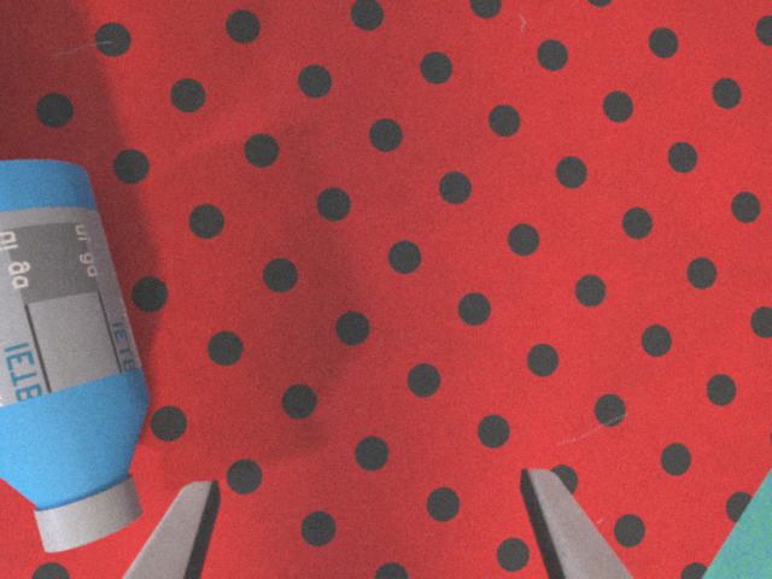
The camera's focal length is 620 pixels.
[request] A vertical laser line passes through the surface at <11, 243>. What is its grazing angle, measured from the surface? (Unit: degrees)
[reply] Approximately 69°
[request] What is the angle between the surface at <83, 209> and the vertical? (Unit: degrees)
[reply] Approximately 15°
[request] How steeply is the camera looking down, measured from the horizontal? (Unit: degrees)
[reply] Approximately 83°
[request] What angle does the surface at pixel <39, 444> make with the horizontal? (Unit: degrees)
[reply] Approximately 29°
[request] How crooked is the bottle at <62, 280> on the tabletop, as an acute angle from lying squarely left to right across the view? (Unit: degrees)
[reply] Approximately 74°
